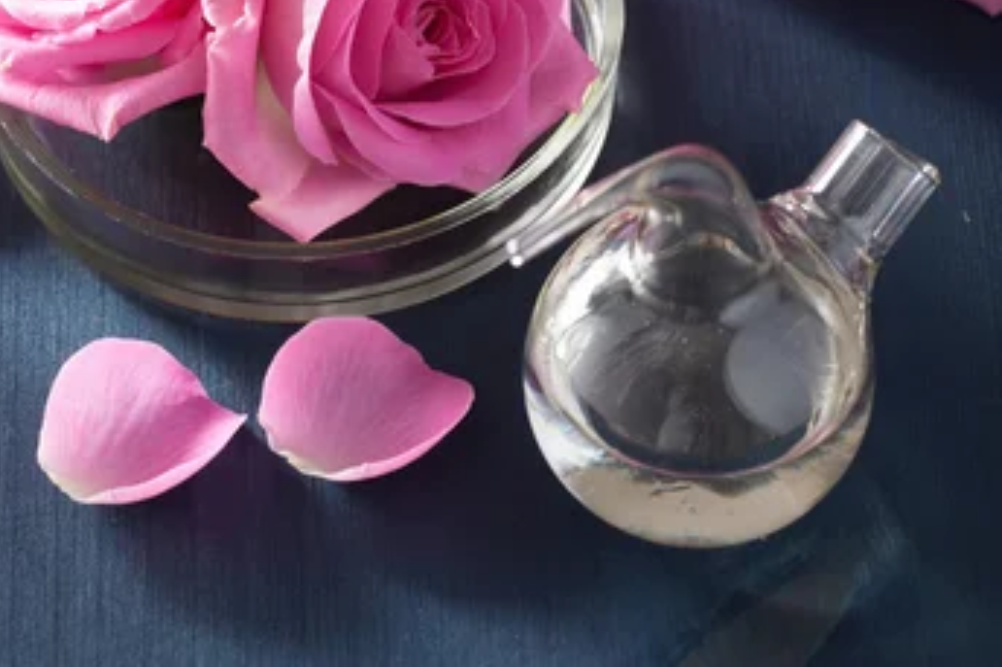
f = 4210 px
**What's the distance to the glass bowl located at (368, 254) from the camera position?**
25.8 inches.

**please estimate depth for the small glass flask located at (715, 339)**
24.6 inches.

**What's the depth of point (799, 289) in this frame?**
24.8 inches.

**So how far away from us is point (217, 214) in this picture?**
26.1 inches.

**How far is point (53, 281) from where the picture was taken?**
26.3 inches.

